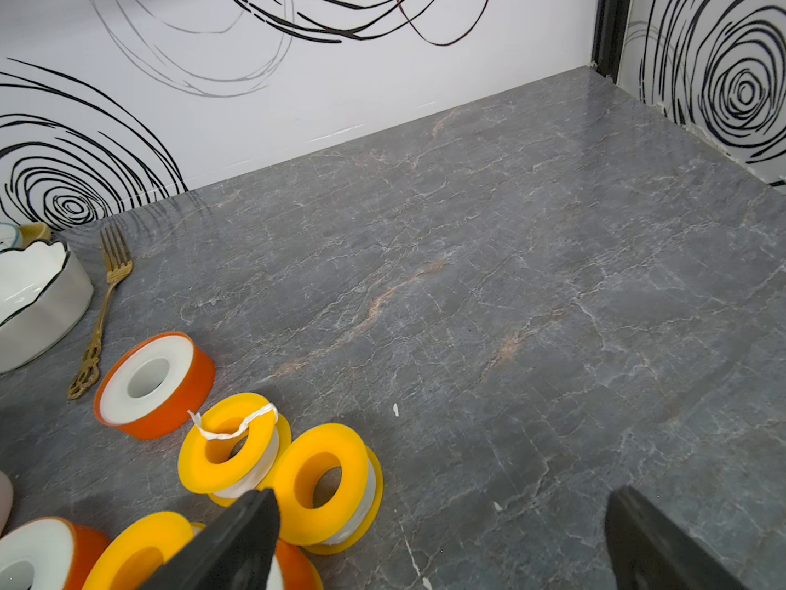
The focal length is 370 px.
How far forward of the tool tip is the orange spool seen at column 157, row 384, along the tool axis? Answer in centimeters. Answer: 16.1
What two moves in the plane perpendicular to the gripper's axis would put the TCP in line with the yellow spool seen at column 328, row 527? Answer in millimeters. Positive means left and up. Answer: [+56, -89]
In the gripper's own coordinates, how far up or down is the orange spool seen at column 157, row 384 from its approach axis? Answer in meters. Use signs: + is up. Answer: -0.094
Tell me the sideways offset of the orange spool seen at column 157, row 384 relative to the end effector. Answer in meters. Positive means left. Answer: +0.220
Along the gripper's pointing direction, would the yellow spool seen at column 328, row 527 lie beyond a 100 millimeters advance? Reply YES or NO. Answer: NO
